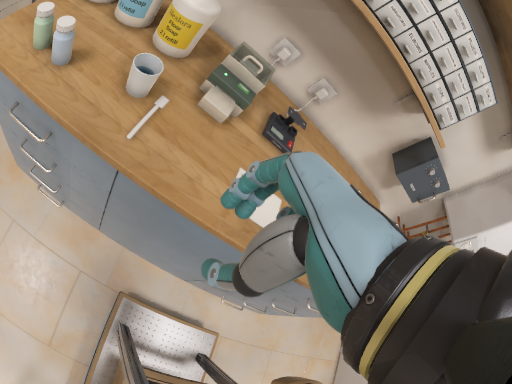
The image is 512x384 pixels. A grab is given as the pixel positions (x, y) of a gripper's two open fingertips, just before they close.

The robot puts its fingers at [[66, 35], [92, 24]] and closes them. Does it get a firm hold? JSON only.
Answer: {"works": false, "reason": "finger_hits_object"}

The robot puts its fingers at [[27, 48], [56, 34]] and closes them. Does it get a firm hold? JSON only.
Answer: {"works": false, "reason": "finger_hits_object"}

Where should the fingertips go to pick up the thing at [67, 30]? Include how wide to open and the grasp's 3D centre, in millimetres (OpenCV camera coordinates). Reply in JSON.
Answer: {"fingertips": [[49, 34], [79, 33]], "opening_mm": 65, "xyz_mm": [-376, -310, 280]}

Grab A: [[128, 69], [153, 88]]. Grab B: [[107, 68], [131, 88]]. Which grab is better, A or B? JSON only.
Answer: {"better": "A", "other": "misses"}

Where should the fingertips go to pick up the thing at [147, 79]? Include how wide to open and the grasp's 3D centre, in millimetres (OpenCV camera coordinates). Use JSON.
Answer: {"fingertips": [[123, 75], [159, 86]], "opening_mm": 82, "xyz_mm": [-234, -226, 408]}

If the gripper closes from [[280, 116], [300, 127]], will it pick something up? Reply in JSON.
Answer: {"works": true}

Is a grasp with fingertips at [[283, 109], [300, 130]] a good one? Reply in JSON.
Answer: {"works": true}

